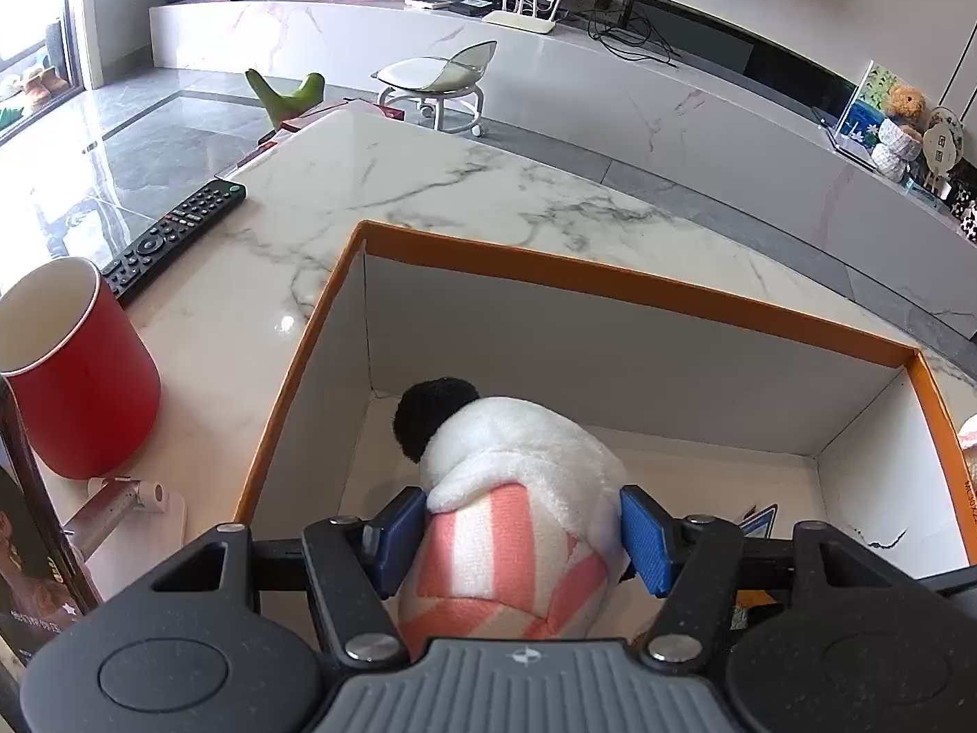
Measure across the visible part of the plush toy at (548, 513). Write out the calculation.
True size: about 5.0 cm
Endpoints: (429, 517), (619, 512)
Size in the image = sqrt((619 - 429)^2 + (517 - 512)^2) = 190 px
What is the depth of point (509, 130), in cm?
138.7
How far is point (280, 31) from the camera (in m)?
1.325
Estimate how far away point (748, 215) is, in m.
1.367
